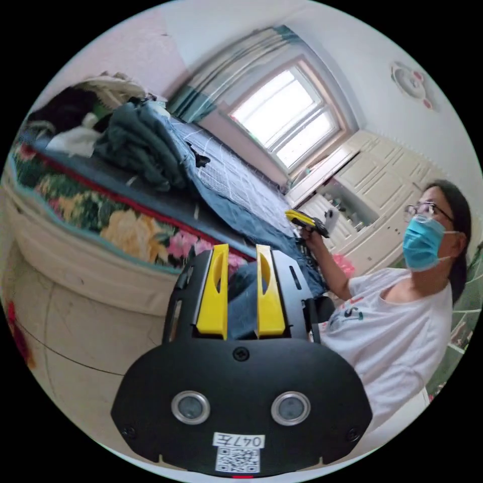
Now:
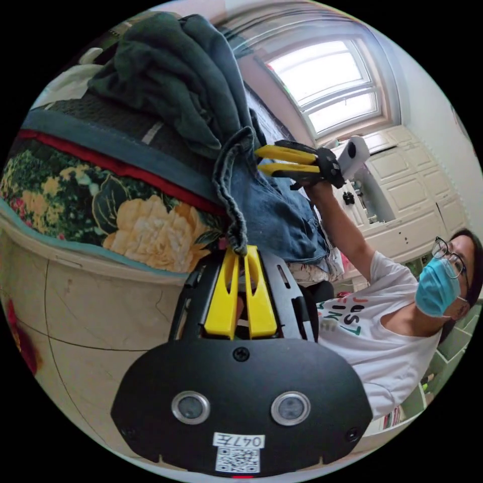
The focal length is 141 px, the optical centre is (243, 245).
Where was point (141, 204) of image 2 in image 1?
[122, 213]
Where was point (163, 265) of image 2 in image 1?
[132, 251]
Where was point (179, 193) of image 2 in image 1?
[144, 210]
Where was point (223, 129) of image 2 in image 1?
[172, 173]
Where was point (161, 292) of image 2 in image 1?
[152, 322]
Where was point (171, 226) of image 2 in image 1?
[138, 226]
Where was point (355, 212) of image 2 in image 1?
[340, 226]
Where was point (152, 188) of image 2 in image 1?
[130, 207]
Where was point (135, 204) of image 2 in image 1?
[119, 213]
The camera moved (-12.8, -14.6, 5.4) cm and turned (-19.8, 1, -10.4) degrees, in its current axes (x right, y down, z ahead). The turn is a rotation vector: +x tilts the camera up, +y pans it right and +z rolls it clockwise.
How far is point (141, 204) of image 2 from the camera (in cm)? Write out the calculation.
Match in image 1: (122, 213)
Lens distortion: too large to triangulate
Estimated depth ≈ 14.0 cm
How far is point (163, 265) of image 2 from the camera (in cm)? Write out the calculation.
Match in image 1: (132, 251)
Lens distortion: too large to triangulate
Estimated depth ≈ 18.3 cm
